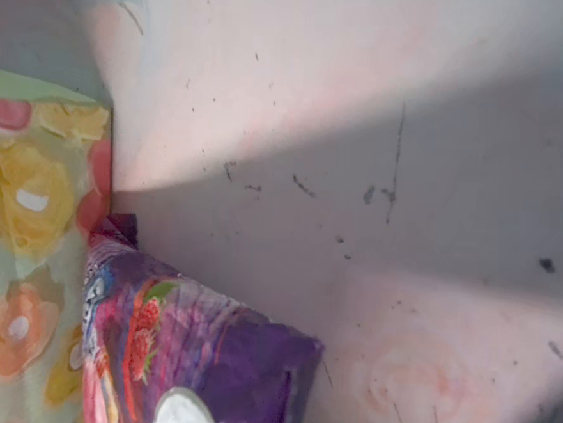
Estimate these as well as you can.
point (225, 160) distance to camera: 16 cm
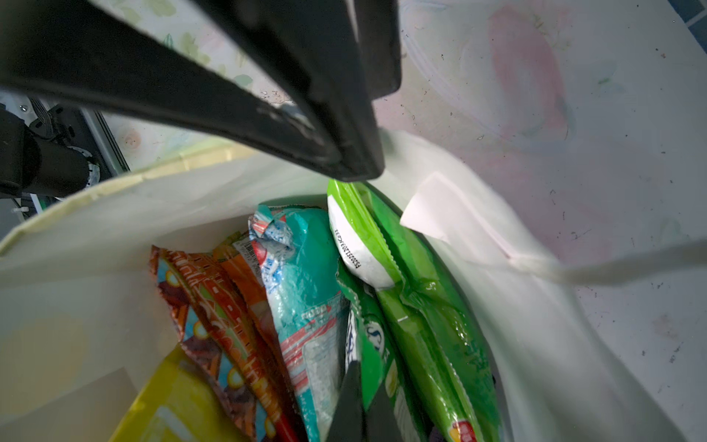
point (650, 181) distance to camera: 31 cm
